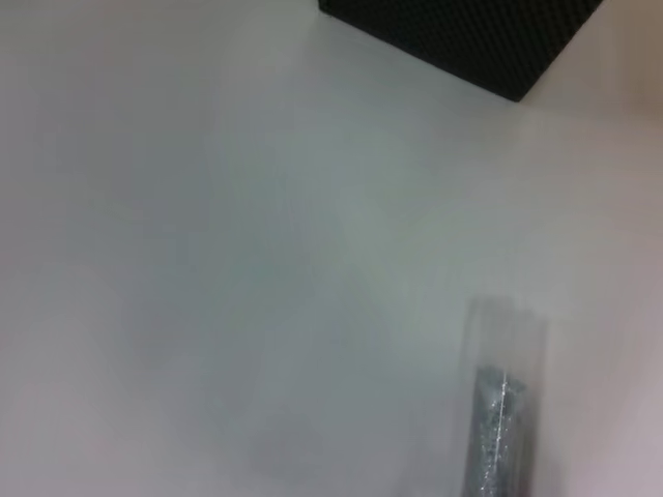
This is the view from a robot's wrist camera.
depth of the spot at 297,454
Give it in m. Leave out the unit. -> 0.191
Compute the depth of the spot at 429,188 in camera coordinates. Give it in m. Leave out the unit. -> 0.196
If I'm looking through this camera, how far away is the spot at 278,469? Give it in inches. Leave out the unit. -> 7.5
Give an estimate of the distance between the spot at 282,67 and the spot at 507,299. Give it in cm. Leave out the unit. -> 10.2
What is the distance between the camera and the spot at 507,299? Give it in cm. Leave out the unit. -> 19.2
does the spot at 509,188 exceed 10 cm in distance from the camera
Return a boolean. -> True
